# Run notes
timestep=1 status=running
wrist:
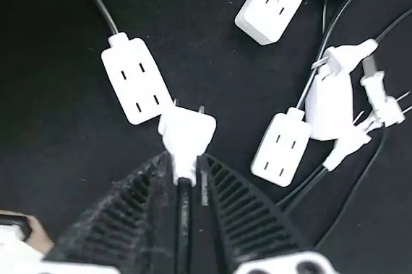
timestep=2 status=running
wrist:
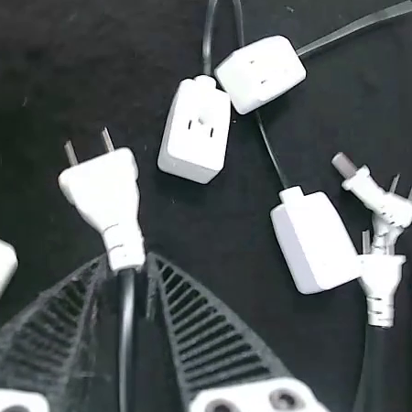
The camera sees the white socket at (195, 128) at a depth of 0.199 m.
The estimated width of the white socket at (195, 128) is 0.031 m.
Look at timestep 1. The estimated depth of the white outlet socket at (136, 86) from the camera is 0.202 m.
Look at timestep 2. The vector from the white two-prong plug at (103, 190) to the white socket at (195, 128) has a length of 0.090 m.
